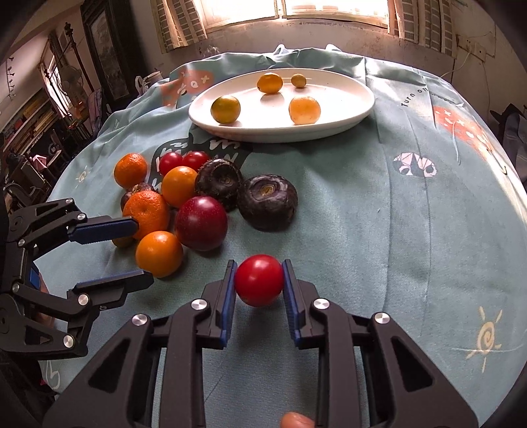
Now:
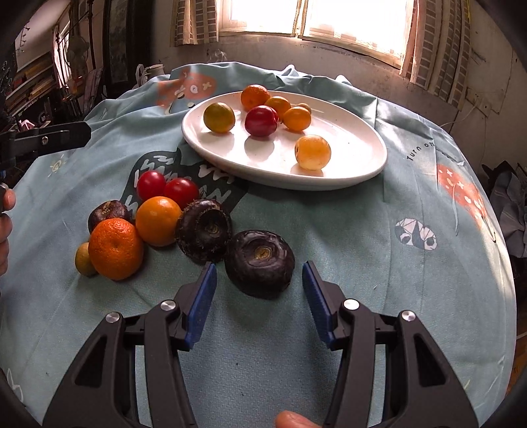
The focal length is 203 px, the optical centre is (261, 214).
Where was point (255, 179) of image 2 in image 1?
[256, 139]
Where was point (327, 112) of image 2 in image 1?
[316, 78]
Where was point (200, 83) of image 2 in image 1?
[198, 77]
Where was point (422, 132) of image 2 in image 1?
[413, 80]
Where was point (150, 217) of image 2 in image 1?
[172, 183]
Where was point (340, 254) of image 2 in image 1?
[340, 186]
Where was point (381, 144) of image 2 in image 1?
[368, 92]
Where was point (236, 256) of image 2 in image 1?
[246, 196]
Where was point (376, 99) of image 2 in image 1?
[363, 58]
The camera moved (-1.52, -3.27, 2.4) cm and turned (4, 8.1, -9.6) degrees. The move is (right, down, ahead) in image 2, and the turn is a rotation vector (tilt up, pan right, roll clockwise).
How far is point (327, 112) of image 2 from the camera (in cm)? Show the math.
Same point in image 1: (316, 78)
Lens distortion: too large to triangulate
Estimated depth ≈ 29.5 cm
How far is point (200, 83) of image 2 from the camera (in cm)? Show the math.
Same point in image 1: (198, 77)
Lens distortion: too large to triangulate
Estimated depth ≈ 32.9 cm
